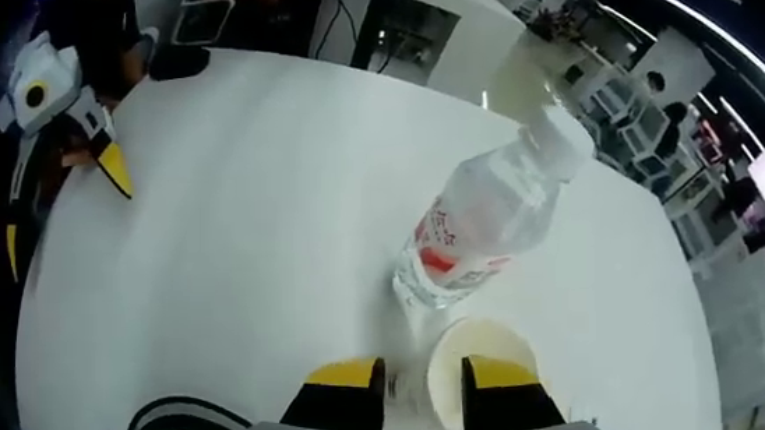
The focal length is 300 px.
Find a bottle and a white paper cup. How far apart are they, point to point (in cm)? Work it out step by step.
Bottle: at (492, 214), depth ≈ 13.9 cm
White paper cup: at (426, 388), depth ≈ 12.3 cm
Gap across the image ≈ 8.7 cm
Depth gap = 13.9 − 12.3 = 1.6 cm
Distance = √(gap across the image² + depth gap²) = √(8.7² + 1.6²) = 8.8 cm
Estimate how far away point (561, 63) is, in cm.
392.2
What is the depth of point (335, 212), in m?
0.25
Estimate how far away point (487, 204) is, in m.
0.14
